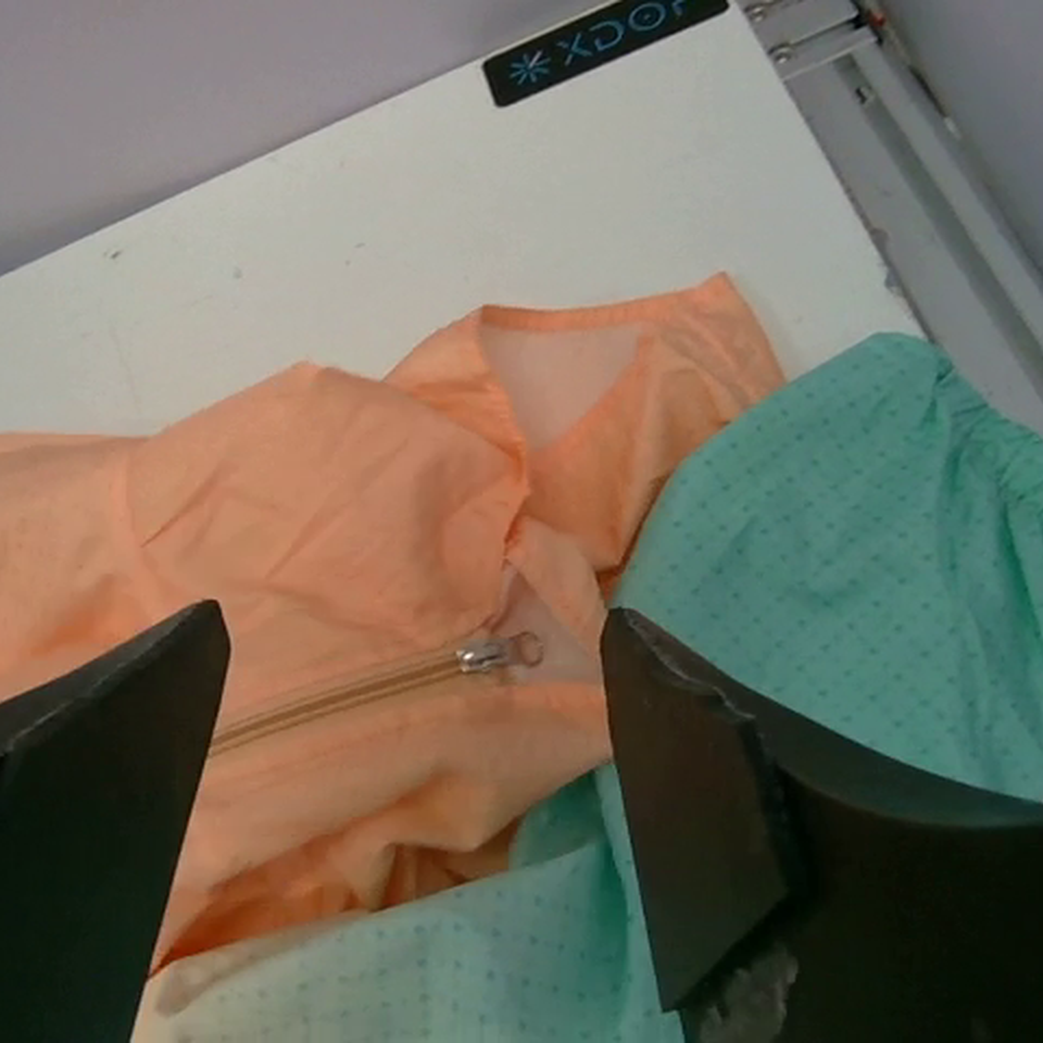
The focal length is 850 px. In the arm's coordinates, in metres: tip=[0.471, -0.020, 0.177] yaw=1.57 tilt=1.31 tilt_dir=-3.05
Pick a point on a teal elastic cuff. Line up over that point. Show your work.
Teal elastic cuff: pixel (1035, 511)
Where the gripper would land: (556, 740)
Offset right in the image ≈ 0.144 m
Offset up in the image ≈ 0.063 m
Image right, in the arm's axes = (cos(yaw), sin(yaw)) = (cos(1.57), sin(1.57)) = (0.001, 1.000)
Image up, in the arm's axes = (-sin(yaw), cos(yaw)) = (-1.000, 0.001)
Move = offset right * image right + offset up * image up = 0.144 * (0.001, 1.000) + 0.063 * (-1.000, 0.001) = (-0.063, 0.144) m
New position = tip + move = (0.471, -0.020) + (-0.063, 0.144) = (0.408, 0.124) m
Distance to move = sqrt((-0.063)^2 + 0.144^2) = 0.157 m
Lined up to begin with (within 0.02 m)? 0.157 >= 0.02, so no
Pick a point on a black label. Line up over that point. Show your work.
Black label: pixel (600, 44)
Where the gripper would land: (556, 740)
Offset right in the image ≈ 0.031 m
Offset up in the image ≈ 0.321 m
Image right, in the arm's axes = (cos(yaw), sin(yaw)) = (cos(1.57), sin(1.57)) = (0.001, 1.000)
Image up, in the arm's axes = (-sin(yaw), cos(yaw)) = (-1.000, 0.001)
Move = offset right * image right + offset up * image up = 0.031 * (0.001, 1.000) + 0.321 * (-1.000, 0.001) = (-0.321, 0.031) m
New position = tip + move = (0.471, -0.020) + (-0.321, 0.031) = (0.150, 0.011) m
Distance to move = sqrt((-0.321)^2 + 0.031^2) = 0.322 m
Lined up to begin with (within 0.02 m)? 0.322 >= 0.02, so no
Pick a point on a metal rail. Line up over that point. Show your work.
Metal rail: pixel (926, 153)
Where the gripper would land: (556, 740)
Offset right in the image ≈ 0.152 m
Offset up in the image ≈ 0.231 m
Image right, in the arm's axes = (cos(yaw), sin(yaw)) = (cos(1.57), sin(1.57)) = (0.001, 1.000)
Image up, in the arm's axes = (-sin(yaw), cos(yaw)) = (-1.000, 0.001)
Move = offset right * image right + offset up * image up = 0.152 * (0.001, 1.000) + 0.231 * (-1.000, 0.001) = (-0.231, 0.152) m
New position = tip + move = (0.471, -0.020) + (-0.231, 0.152) = (0.240, 0.132) m
Distance to move = sqrt((-0.231)^2 + 0.152^2) = 0.277 m
Lined up to begin with (within 0.02 m)? 0.277 >= 0.02, so no
